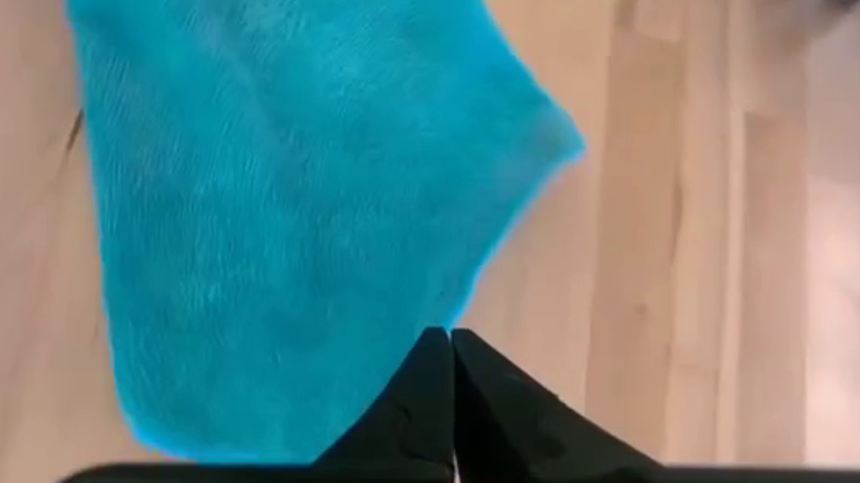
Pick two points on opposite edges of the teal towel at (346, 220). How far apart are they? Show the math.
Real size ≈ 17.9 cm
Endpoints: (99, 220), (513, 220)
Size in pixels = 513 - 99 = 414 px
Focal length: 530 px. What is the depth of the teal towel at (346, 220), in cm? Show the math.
Distance = focal length · real size / size in pixels = 530 · 17.9 / 414 = 22.9 cm
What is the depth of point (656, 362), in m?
0.271
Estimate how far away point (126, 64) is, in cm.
21.1
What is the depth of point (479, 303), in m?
0.248
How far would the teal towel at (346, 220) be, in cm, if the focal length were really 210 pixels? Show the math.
Distance = focal length · real size / size in pixels = 210 · 17.9 / 414 = 9.1 cm
